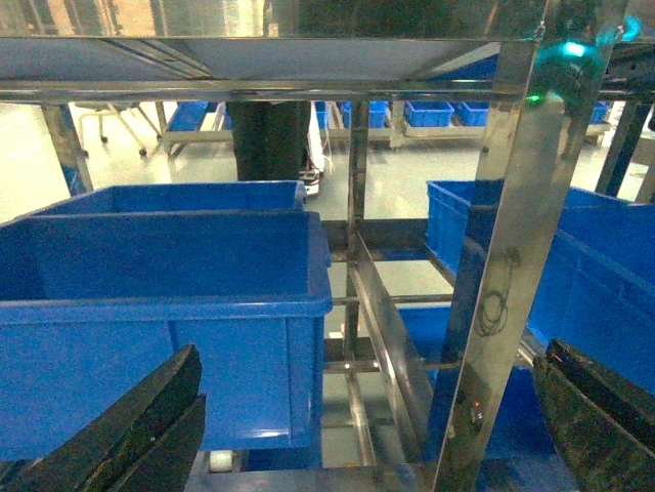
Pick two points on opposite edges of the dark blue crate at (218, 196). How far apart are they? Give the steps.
Actual span ≈ 47.9 cm
Edge pixels: (65, 200), (305, 195)
Span in pixels = √((305 - 65)² + (200 - 195)²) = 240 px
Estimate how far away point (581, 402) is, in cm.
8.2
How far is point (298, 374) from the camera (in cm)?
38.9
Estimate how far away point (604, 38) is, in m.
0.184
